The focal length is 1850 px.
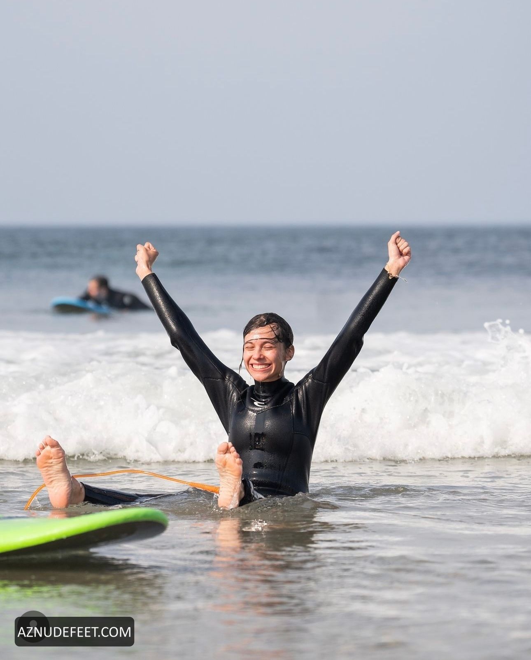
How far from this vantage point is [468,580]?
709 cm

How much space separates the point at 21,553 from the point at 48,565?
28 cm

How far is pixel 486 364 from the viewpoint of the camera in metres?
19.1

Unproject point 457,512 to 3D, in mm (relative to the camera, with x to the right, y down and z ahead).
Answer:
(999, 953, 9656)

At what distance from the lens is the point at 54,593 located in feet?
22.4

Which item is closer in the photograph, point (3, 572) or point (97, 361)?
point (3, 572)

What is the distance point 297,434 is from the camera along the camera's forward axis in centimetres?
943

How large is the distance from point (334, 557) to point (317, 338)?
626 inches

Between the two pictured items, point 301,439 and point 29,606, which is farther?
point 301,439

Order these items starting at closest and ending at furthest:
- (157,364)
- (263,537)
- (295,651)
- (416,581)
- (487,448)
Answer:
(295,651) < (416,581) < (263,537) < (487,448) < (157,364)

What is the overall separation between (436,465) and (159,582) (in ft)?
21.4

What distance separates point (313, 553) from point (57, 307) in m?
31.1

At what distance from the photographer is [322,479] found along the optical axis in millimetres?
12109

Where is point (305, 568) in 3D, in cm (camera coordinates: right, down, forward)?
(16, 96, 746)

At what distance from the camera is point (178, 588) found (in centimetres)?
693

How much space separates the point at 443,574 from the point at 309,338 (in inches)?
655

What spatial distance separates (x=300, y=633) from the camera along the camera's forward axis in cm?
596

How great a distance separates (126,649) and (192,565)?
180 centimetres

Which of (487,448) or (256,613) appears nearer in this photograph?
(256,613)

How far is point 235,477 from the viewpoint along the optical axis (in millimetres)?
8711

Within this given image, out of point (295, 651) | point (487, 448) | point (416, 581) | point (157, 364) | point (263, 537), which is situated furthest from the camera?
point (157, 364)

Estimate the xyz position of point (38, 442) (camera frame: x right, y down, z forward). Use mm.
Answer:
(-1719, 855, 14047)

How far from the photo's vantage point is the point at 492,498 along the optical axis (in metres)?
10.5
